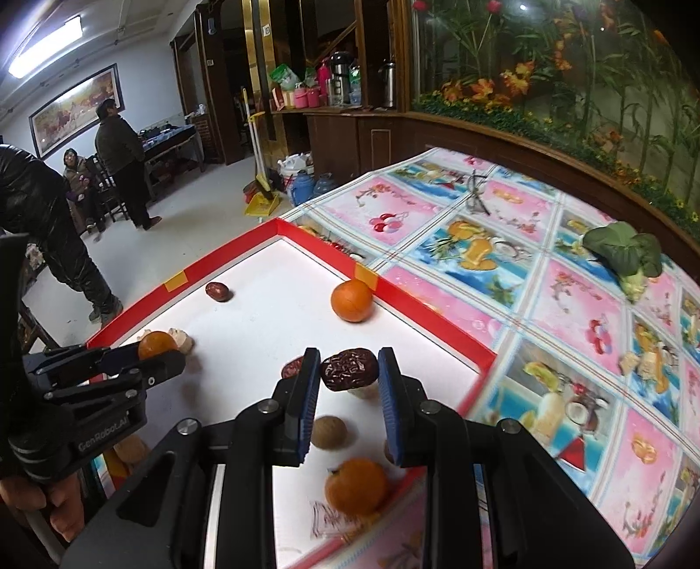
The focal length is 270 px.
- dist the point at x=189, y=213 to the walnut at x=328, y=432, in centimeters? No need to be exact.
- 250 centimeters
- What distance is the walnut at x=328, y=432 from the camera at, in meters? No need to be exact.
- 0.13 meters
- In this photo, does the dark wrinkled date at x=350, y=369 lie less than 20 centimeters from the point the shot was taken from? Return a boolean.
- True
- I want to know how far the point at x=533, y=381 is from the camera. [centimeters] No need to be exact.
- 16 centimeters
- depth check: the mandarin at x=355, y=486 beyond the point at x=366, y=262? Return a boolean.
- False
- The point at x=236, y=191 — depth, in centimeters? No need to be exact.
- 222 centimeters
